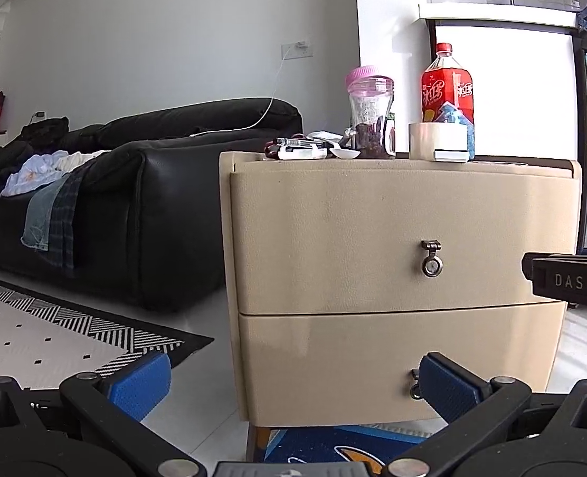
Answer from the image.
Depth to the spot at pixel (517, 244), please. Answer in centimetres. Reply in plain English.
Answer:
It's 40.4 centimeters away.
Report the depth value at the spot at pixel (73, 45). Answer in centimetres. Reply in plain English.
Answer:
It's about 255.6 centimeters away.
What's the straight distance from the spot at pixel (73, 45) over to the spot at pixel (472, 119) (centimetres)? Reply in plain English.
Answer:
roughly 316.5 centimeters
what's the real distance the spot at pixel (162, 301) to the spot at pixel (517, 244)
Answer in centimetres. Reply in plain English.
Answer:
Estimated: 92.2 centimeters.
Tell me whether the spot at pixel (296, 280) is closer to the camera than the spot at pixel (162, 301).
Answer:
Yes
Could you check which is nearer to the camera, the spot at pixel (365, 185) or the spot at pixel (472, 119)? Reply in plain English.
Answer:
It looks like the spot at pixel (365, 185) is nearer.
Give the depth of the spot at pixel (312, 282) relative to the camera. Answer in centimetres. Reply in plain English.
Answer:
I'd say 42.0 centimeters.
